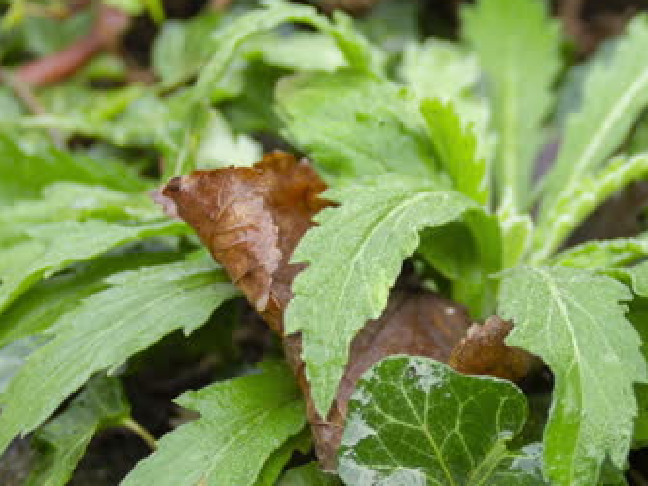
Q: What's the distance to the brown stem at column 76, row 51 from the camera position?
A: 447 millimeters
Q: Would you mind estimating how wide the brown stem at column 76, row 51 is?
A: 9 millimeters
